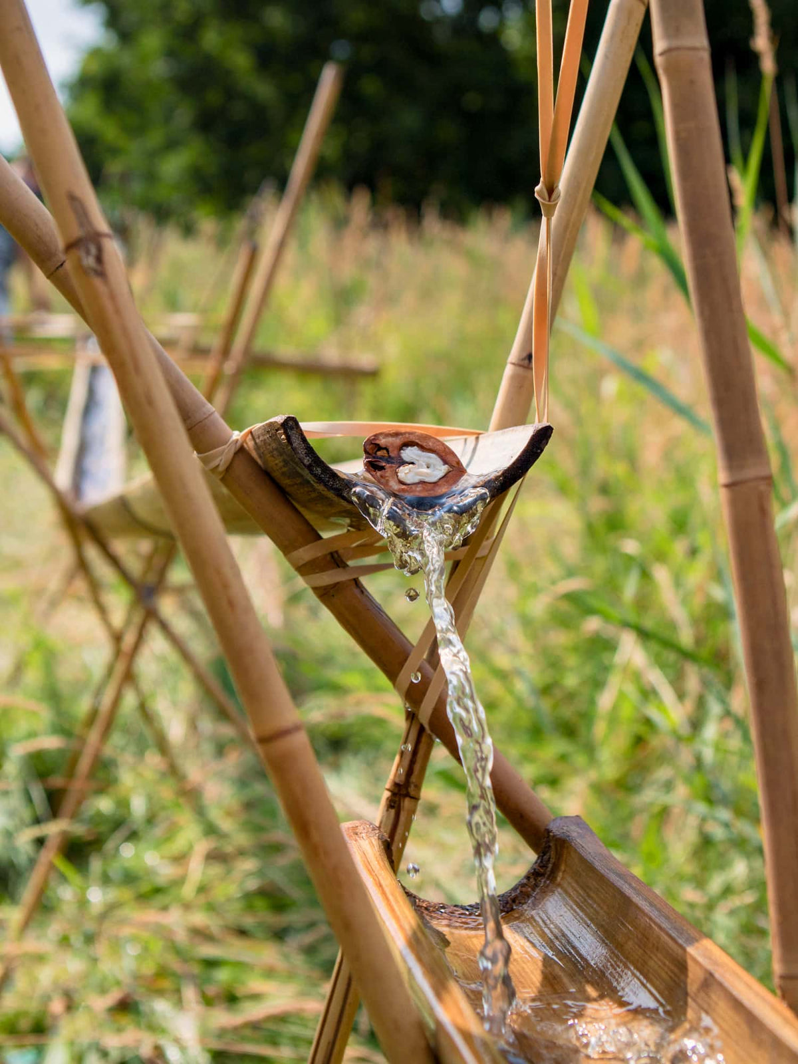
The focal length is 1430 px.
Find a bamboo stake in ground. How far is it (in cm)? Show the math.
Location: (283, 223)
Edge pixels: (219, 411), (334, 63)
Size in pixels = √((334 − 219)² + (411 − 63)²) = 367 px
True size ≈ 30.5 cm
Distance from the camera = focal length × true size / size in pixels = 1430 × 30.5 / 367 = 118.8 cm
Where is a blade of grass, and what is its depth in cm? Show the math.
Location: (755, 165)
Edge pixels: (737, 257), (767, 76)
Size in pixels = √((767 − 737)² + (257 − 76)²) = 183 px
True size ≈ 10.6 cm
Distance from the camera = focal length × true size / size in pixels = 1430 × 10.6 / 183 = 82.8 cm
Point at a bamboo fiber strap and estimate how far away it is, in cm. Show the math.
Location: (378, 425)
Edge pixels: (301, 425), (480, 430)
Size in pixels = √((480 − 301)² + (430 − 425)²) = 179 px
True size ≈ 6.4 cm
Distance from the camera = focal length × true size / size in pixels = 1430 × 6.4 / 179 = 51.1 cm
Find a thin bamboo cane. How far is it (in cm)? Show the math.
Location: (503, 417)
Edge pixels: (331, 1058), (636, 0)
Size in pixels = √((636 − 331)² + (1058 − 0)²) = 1101 px
True size ≈ 41.2 cm
Distance from the camera = focal length × true size / size in pixels = 1430 × 41.2 / 1101 = 53.5 cm
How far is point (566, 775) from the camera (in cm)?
122.1
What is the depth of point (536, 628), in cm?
143.1
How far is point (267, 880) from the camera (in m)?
1.255
